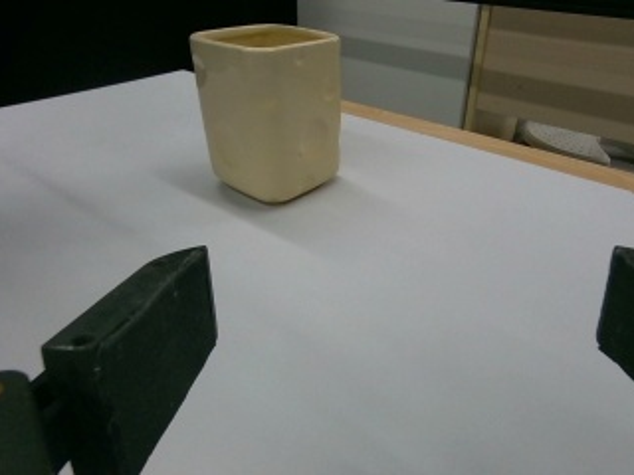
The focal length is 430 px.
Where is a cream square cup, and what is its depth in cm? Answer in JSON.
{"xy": [264, 64], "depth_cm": 25.5}
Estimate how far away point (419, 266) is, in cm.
26.1
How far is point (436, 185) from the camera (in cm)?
35.2
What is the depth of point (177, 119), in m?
0.462
